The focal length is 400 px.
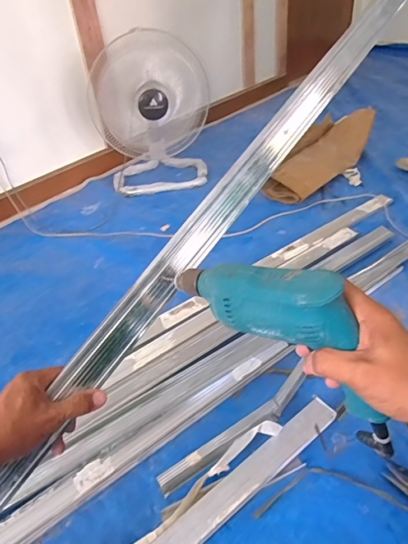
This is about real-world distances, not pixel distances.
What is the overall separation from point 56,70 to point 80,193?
46.7 cm

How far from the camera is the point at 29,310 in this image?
1.161 m

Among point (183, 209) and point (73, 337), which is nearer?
point (73, 337)

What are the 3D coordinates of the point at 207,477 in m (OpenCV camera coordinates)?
(0.005, 0.363, 0.713)

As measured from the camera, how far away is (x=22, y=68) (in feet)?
4.894

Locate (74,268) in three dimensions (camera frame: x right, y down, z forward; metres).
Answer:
(-0.407, -0.010, 1.266)

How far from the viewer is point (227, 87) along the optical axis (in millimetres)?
2270

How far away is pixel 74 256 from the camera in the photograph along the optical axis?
1.300 meters

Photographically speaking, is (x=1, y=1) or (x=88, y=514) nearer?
(x=88, y=514)

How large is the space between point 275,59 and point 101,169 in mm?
1354

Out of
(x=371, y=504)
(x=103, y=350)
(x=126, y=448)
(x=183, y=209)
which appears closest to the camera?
(x=103, y=350)

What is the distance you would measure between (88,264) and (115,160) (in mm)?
669

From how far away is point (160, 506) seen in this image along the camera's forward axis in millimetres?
725

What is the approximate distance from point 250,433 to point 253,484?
0.086 m

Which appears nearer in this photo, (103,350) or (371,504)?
(103,350)

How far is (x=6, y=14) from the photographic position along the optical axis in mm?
1438

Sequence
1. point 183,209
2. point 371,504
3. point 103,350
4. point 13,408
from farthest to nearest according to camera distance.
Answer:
point 183,209, point 371,504, point 103,350, point 13,408

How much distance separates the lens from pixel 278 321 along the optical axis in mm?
372

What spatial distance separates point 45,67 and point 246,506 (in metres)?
1.593

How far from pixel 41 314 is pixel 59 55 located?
1.027 meters

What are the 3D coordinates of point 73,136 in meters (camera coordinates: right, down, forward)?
(-0.527, -0.550, 1.632)

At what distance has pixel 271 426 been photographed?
0.757 meters

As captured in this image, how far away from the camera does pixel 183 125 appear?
1.640 metres
